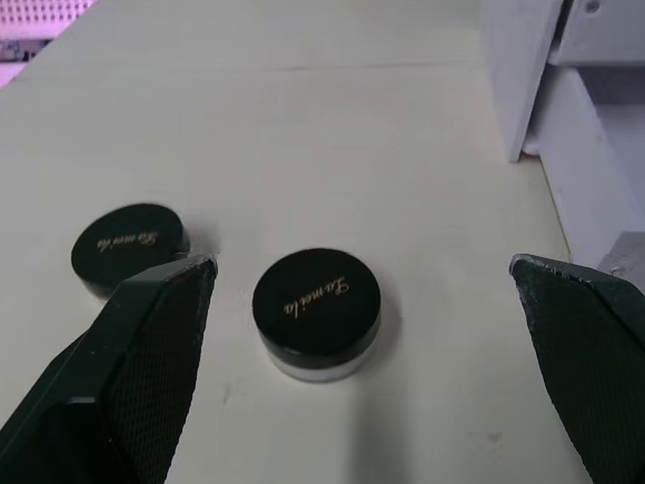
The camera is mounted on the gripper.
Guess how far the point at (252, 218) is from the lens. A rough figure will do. 10 inches
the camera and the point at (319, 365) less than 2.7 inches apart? nope
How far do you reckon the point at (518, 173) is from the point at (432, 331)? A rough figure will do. 5 inches
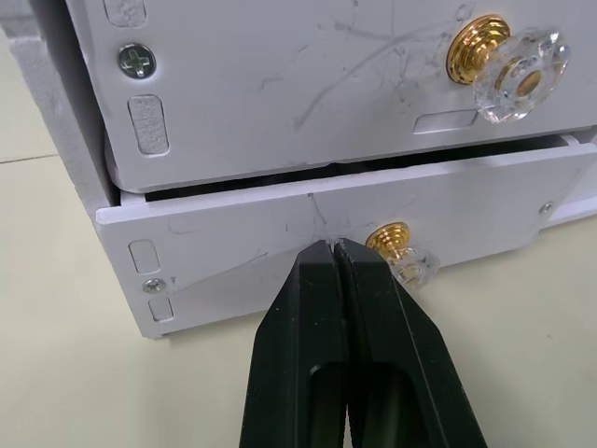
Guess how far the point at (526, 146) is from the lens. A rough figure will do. 4 inches
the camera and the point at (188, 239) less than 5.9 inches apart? yep
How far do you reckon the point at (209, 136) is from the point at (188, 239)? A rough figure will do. 1 inch
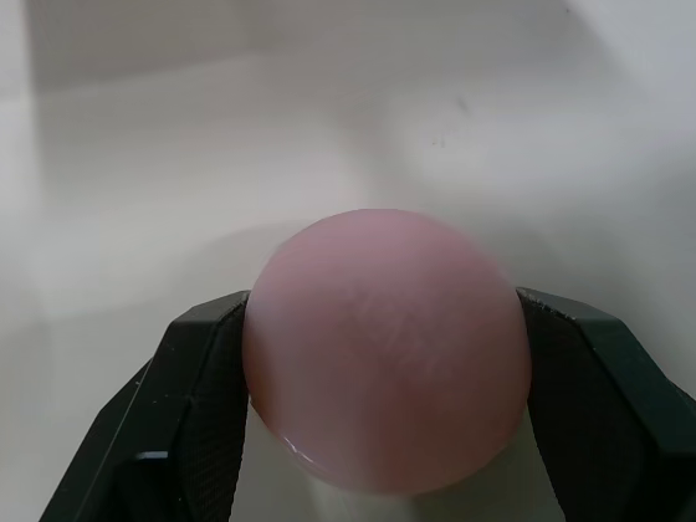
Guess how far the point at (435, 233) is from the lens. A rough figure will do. 3 inches
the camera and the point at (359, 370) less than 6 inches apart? yep
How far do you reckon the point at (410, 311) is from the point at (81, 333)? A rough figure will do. 3 inches
